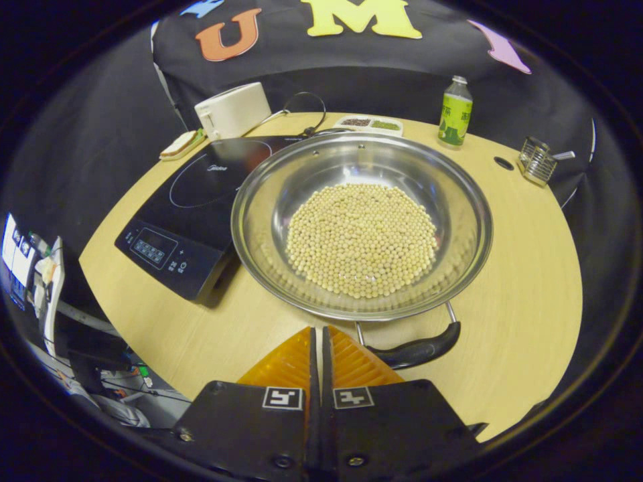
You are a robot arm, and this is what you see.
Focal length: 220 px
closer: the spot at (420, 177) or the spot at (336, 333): The spot at (336, 333).
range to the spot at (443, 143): 38.6 cm.
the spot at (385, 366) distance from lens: 9.0 cm.
